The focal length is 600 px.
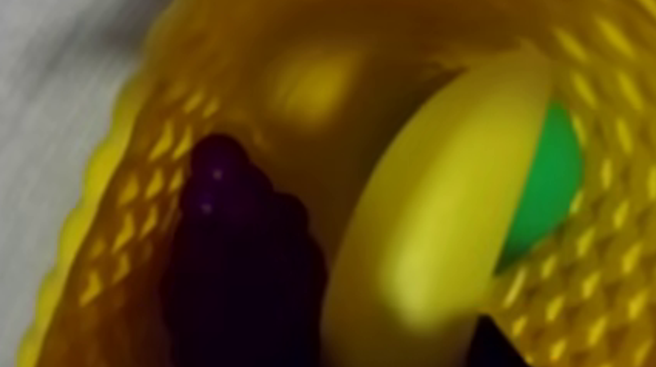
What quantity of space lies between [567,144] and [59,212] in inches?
7.09

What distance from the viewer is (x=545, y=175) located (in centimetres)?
18.2

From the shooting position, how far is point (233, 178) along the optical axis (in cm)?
17.0

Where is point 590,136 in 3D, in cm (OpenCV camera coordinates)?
(10.0, -1.9, 21.4)

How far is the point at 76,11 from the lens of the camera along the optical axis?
199 mm

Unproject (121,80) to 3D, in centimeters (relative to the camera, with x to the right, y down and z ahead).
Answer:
(-7.5, -3.7, 20.6)

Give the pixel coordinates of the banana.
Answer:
(419, 252)

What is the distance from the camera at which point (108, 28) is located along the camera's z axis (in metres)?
0.20

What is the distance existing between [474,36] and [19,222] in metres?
0.18

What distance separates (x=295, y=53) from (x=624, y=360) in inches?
6.05

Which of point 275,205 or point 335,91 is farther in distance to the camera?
point 335,91

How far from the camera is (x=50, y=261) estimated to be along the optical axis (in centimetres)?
20.8

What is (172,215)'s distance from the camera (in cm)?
17.0

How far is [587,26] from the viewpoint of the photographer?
0.17m

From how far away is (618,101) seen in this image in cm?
19.1

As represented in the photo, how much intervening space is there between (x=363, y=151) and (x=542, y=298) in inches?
3.55

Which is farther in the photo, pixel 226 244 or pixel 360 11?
pixel 360 11
